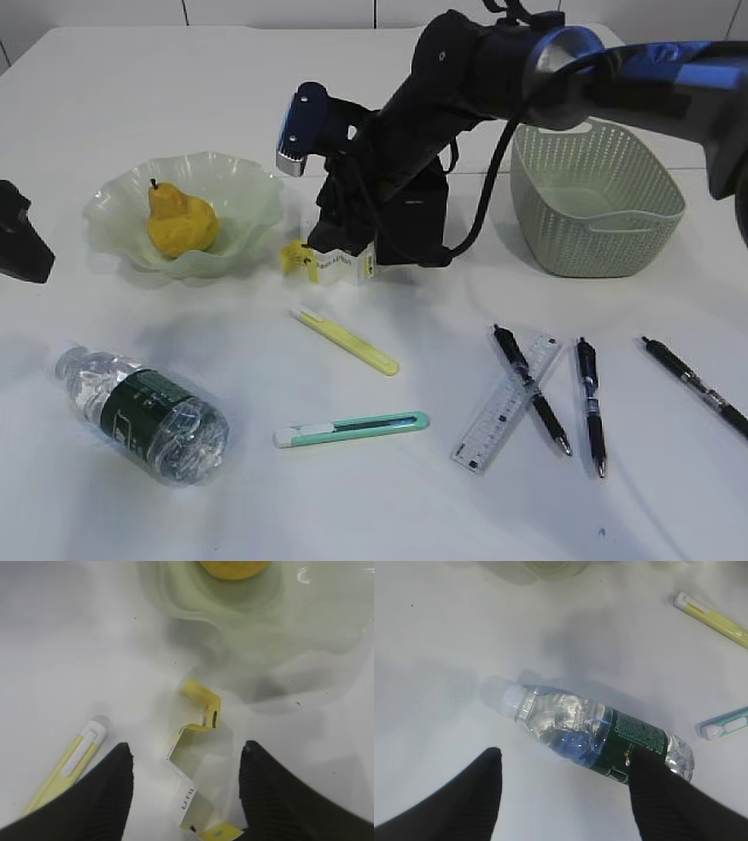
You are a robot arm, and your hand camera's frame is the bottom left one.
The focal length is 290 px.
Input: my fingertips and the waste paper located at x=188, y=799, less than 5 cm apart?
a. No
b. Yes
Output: a
